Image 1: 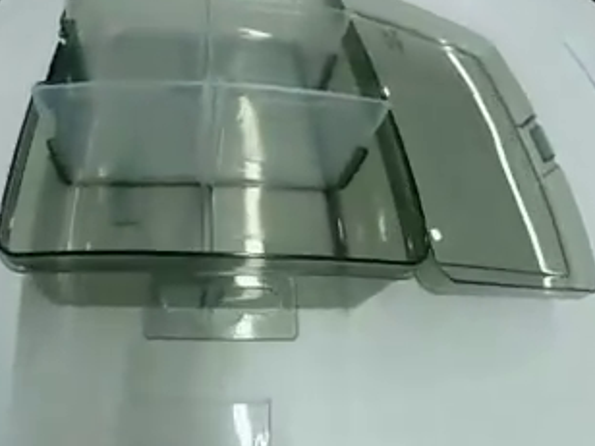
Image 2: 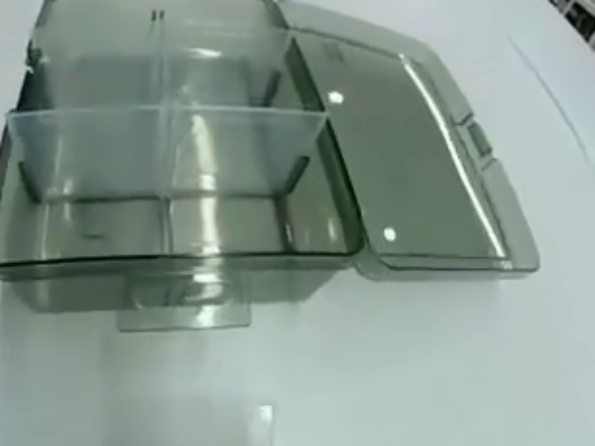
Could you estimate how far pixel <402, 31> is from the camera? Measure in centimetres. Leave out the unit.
33.0
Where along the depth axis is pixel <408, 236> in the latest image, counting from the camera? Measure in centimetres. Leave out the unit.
16.5
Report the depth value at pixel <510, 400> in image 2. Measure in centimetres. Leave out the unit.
18.0
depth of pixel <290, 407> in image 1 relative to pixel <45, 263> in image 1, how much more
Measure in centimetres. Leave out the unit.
4.4
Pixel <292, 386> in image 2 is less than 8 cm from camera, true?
No.
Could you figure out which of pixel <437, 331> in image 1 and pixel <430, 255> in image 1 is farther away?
pixel <437, 331> in image 1
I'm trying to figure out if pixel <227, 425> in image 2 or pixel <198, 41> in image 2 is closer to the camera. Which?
pixel <227, 425> in image 2
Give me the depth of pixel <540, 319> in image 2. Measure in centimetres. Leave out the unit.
21.5
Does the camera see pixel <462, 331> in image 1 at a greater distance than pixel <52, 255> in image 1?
Yes.
